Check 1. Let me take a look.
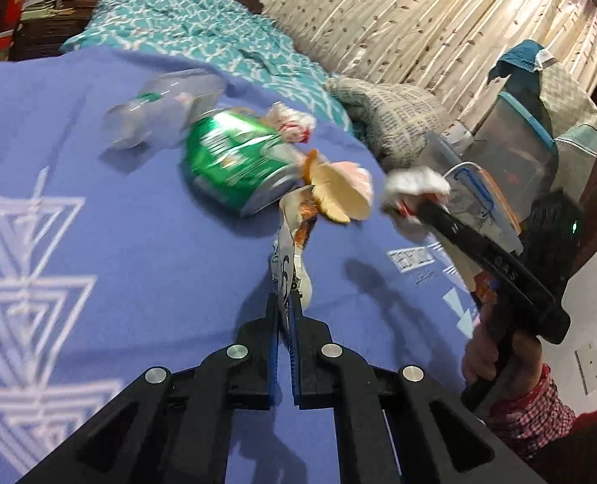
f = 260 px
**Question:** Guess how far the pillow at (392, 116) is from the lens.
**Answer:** 0.725 meters

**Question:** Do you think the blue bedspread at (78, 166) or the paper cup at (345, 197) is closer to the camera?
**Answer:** The blue bedspread

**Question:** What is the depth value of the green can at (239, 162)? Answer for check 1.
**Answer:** 0.196 meters

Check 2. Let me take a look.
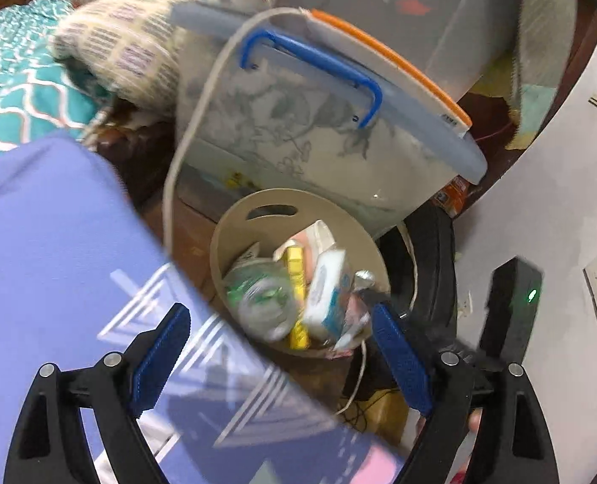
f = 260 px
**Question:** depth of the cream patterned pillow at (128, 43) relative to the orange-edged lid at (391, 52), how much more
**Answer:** 0.047 meters

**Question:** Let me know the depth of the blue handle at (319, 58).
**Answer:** 0.192 meters

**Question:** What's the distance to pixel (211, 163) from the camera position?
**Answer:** 0.380 meters

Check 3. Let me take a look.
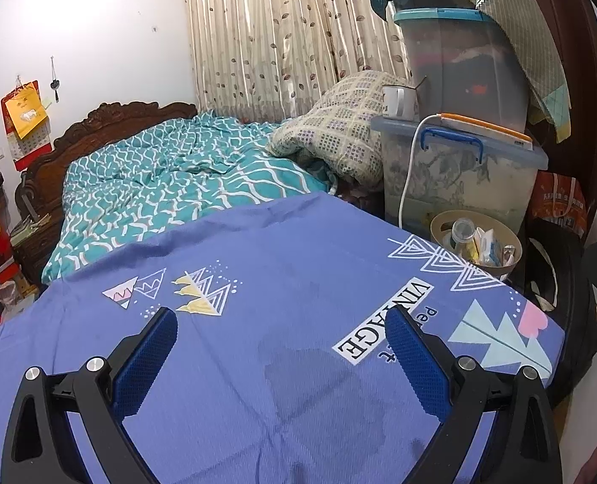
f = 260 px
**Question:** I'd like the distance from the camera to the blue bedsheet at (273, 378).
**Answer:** 0.245 meters

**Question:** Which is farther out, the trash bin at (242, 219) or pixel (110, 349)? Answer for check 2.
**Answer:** The trash bin at (242, 219)

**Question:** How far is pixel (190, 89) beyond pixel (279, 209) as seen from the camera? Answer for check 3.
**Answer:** 1.408 meters

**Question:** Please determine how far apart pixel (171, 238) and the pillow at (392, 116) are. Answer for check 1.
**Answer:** 0.789 meters

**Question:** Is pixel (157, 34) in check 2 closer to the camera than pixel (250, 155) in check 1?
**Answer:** No

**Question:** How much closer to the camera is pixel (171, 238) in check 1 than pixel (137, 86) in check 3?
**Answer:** 1.448 meters

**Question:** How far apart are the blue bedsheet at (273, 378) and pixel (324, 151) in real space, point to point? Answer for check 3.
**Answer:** 0.611 meters

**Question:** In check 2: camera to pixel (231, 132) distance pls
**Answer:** 0.322 meters

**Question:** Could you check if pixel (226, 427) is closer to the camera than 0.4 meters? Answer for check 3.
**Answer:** Yes

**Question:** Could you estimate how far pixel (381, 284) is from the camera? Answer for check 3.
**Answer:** 0.355 meters

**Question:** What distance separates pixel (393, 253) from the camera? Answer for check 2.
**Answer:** 0.675 meters

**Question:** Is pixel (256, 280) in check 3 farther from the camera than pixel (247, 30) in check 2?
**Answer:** Yes

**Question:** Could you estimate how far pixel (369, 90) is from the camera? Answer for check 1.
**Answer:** 0.732 meters

